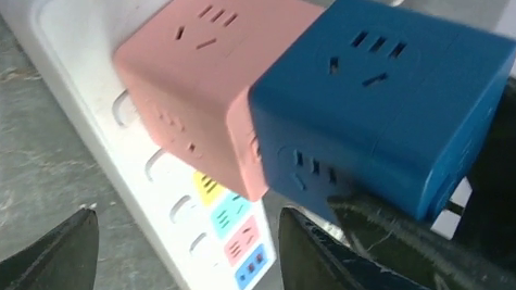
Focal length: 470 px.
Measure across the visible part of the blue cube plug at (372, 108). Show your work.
Physical size ≈ 5.7 cm
Opposite edges: (349, 191), (401, 9)
Size in pixels = √((401 − 349)² + (191 − 9)²) = 189 px
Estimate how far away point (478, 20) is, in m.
0.641
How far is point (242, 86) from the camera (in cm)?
14.6
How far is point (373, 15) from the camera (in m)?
0.143
